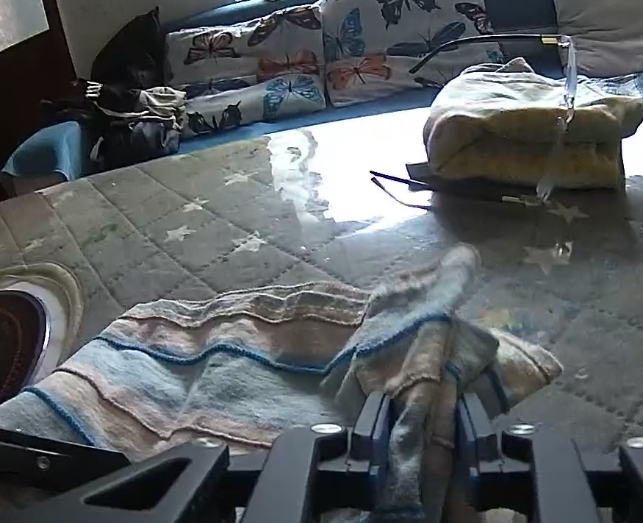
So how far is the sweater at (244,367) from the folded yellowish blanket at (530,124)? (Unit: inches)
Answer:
Roughly 9.8 in.
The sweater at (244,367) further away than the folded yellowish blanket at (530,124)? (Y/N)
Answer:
N.
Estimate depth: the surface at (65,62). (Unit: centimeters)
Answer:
The surface at (65,62) sits about 212.1 cm away.
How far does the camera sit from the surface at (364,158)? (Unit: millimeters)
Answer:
Looks like 457 mm.
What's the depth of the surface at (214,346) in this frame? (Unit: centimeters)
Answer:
Its depth is about 23.6 cm.
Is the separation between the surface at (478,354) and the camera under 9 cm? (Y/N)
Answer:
N.
